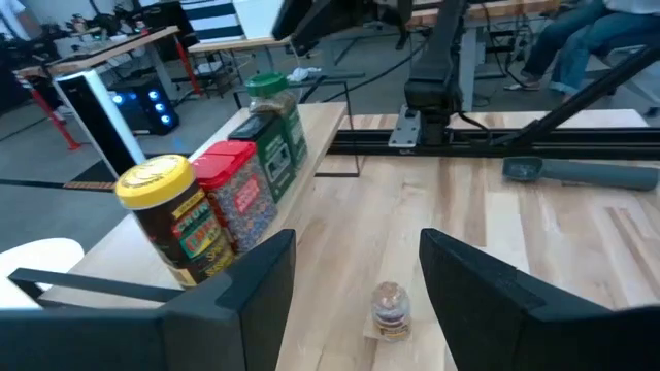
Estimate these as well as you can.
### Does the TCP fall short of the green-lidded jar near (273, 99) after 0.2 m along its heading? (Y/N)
Y

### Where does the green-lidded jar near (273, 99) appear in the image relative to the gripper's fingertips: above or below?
In the image, the green-lidded jar near (273, 99) is above the gripper's fingertips.

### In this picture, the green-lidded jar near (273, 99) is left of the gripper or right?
Pretty sure it's left.

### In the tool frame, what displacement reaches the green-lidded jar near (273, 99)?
It's 0.072 m left, 0.024 m up and 0.263 m forward in the gripper's frame.

